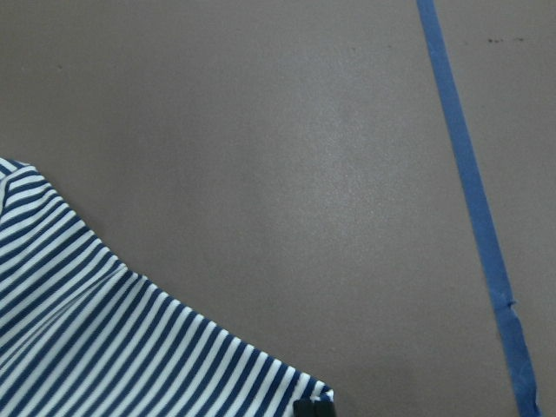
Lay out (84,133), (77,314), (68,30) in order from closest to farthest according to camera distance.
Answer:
(77,314) → (84,133) → (68,30)

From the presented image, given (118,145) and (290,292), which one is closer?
(290,292)

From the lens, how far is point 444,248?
7.28 inches

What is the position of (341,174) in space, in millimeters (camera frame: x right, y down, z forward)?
(31, -17, 201)

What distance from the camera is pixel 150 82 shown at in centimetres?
22.6

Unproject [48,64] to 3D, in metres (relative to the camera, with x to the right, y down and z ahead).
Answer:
(-0.134, -0.083, 0.232)

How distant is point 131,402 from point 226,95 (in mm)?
155

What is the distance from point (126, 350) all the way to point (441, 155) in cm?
17.3

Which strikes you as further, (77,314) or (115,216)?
(115,216)

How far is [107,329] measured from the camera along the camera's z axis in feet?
0.551

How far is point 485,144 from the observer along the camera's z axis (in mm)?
206

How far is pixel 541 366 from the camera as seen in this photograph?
164 mm

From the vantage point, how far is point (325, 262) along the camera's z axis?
183 mm

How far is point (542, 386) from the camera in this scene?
6.35 inches

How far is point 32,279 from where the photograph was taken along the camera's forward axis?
0.174m

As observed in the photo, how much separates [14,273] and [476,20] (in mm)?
280

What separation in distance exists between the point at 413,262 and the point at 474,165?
62 mm

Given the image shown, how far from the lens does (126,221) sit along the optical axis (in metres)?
0.193

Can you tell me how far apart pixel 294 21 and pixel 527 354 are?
21.1 cm

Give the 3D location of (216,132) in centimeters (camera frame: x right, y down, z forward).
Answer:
(-3.3, -3.9, 21.2)

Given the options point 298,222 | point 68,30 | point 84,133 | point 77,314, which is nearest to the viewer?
point 77,314

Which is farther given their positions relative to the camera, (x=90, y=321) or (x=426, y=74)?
(x=426, y=74)

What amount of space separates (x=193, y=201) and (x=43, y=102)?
0.350 ft
